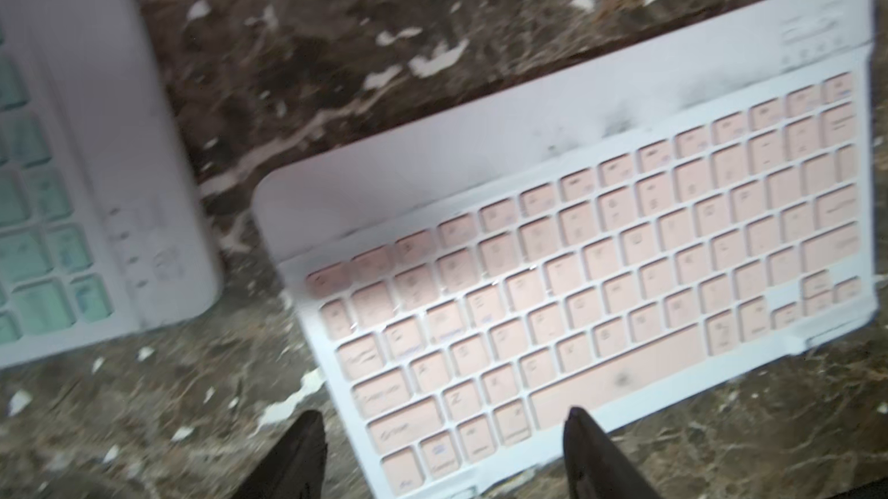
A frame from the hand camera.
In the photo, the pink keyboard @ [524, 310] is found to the right of the gripper.
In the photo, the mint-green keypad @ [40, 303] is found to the left of the gripper.
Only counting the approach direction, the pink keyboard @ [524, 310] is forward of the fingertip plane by 6.5 cm.
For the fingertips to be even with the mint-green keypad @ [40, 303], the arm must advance 4.0 cm.
